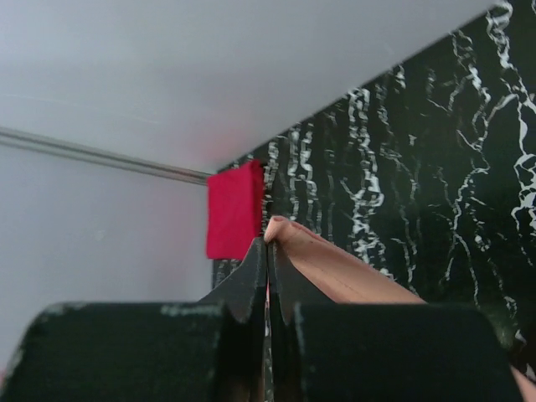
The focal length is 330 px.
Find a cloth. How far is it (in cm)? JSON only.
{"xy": [237, 188], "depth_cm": 78.4}
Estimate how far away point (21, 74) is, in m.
0.51
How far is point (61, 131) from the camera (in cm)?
69.4
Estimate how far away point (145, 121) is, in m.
0.66
